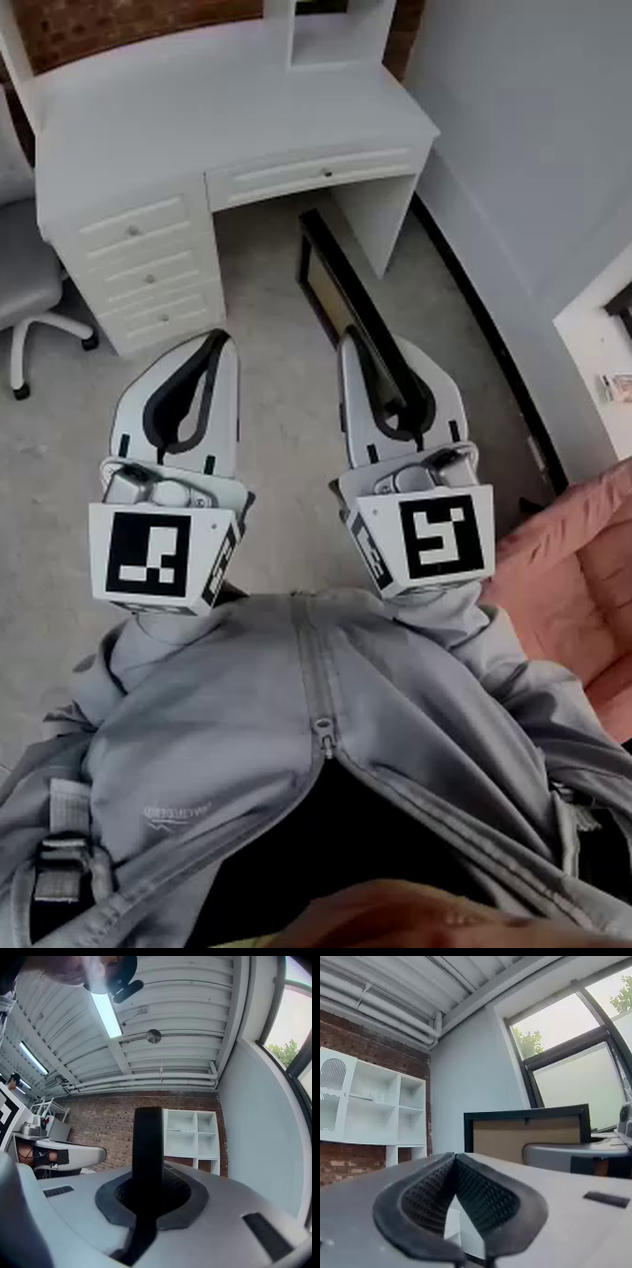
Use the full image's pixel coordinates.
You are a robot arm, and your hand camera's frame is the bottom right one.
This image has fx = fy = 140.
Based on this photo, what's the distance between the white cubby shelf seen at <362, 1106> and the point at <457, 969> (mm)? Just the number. 1676
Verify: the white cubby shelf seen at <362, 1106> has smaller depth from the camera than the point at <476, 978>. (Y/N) Y
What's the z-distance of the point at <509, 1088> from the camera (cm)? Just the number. 117.6
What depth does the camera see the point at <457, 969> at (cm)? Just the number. 104.9
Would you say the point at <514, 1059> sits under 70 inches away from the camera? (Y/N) Y
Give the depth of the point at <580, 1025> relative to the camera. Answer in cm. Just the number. 110.3
